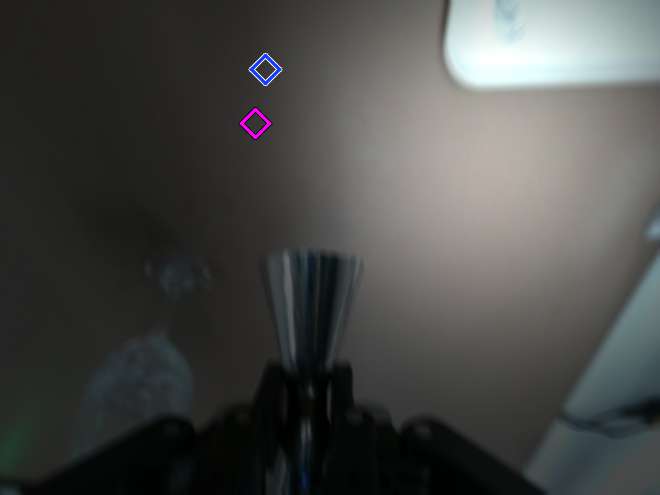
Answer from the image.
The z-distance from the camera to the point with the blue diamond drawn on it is 11.7 inches.
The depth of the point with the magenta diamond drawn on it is 12.7 inches.
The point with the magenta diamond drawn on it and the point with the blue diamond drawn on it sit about 1.7 inches from each other.
